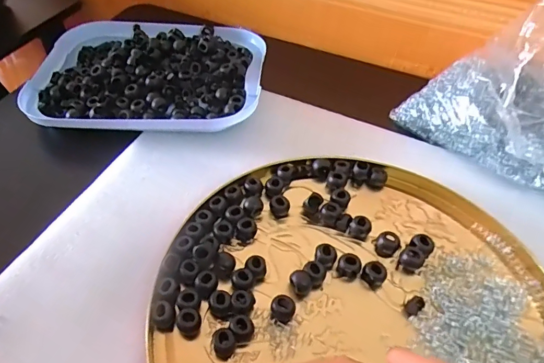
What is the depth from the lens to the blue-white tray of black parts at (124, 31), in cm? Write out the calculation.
Edges: (22, 85), (260, 95)
Actual size across the view ≈ 27.5 cm
Apparent size = √((260 − 22)² + (95 − 85)²) = 238 px
Focal length ≈ 420 px
Depth = focal length × actual size / apparent size = 420 × 27.5 / 238 = 48.5 cm
